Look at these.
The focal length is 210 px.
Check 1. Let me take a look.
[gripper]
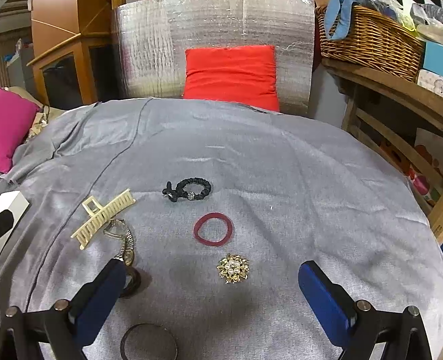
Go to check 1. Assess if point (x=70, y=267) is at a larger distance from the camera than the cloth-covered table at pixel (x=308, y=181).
no

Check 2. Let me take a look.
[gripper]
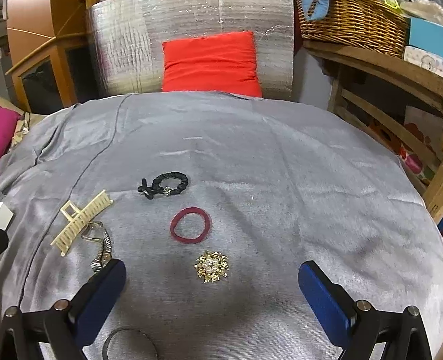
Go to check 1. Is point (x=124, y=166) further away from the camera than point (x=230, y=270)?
yes

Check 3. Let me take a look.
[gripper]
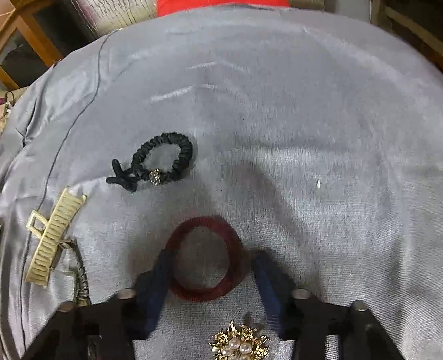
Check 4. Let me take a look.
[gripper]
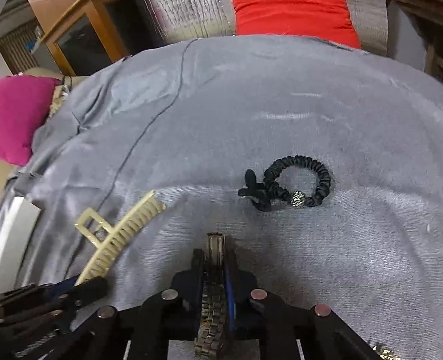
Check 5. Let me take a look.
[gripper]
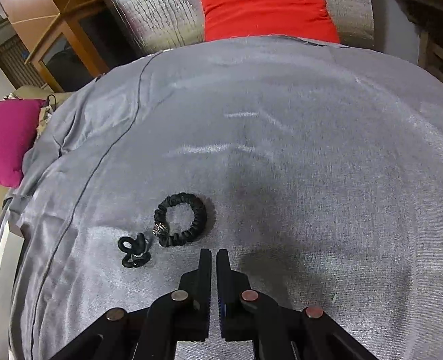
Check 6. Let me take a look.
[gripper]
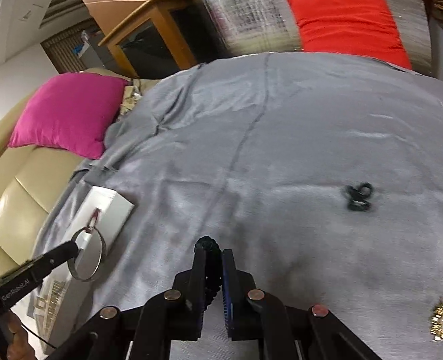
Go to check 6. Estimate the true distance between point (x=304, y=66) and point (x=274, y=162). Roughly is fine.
37 centimetres

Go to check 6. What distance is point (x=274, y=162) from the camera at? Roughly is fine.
30 centimetres

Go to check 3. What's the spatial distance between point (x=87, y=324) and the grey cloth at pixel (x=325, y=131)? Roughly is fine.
20 centimetres

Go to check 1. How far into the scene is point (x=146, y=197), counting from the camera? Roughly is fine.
35 centimetres

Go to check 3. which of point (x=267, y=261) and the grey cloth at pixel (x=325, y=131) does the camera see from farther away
the grey cloth at pixel (x=325, y=131)

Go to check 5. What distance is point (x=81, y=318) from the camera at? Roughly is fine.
15 centimetres

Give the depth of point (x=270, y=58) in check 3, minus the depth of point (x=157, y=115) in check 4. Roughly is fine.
-12 centimetres

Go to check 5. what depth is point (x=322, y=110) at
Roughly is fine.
22 centimetres

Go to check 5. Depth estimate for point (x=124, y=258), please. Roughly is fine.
17 centimetres

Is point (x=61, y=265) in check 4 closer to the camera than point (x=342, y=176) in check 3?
no

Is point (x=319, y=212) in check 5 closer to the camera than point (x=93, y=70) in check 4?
yes

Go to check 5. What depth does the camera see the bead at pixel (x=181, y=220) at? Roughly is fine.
19 centimetres

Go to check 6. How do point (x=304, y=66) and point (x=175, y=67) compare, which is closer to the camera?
point (x=304, y=66)

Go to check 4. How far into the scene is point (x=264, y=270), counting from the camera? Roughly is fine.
13 centimetres

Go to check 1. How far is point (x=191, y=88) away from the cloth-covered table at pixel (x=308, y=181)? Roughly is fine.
66 centimetres

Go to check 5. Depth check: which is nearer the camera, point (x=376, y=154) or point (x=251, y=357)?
point (x=251, y=357)

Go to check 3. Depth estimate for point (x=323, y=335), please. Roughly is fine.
5 centimetres

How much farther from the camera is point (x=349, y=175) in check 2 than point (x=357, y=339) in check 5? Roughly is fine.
25 centimetres

